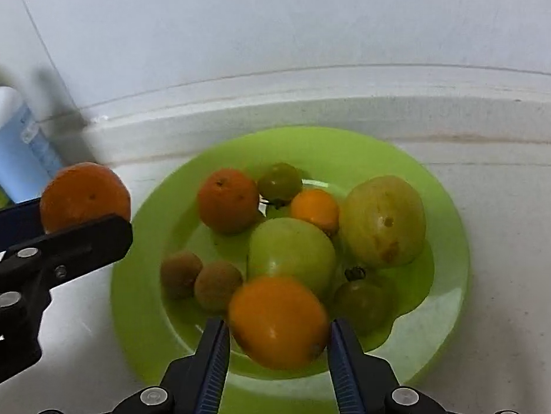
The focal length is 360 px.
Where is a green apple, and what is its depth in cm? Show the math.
Position in the image: (291, 252)
Endpoints: (248, 244), (337, 265)
Apparent size = √((337 - 248)² + (265 - 244)²) = 91 px
Actual size ≈ 4.6 cm
Depth = focal length · actual size / apparent size = 360 · 4.6 / 91 = 18.2 cm
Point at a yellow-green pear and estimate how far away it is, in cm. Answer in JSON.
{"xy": [385, 220], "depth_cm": 17.4}
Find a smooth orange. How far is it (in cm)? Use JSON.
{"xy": [279, 323], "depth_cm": 10.6}
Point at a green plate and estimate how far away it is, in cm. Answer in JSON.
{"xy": [444, 214], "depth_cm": 20.4}
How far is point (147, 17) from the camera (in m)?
0.228
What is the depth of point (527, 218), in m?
0.213
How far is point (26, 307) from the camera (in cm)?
7.1
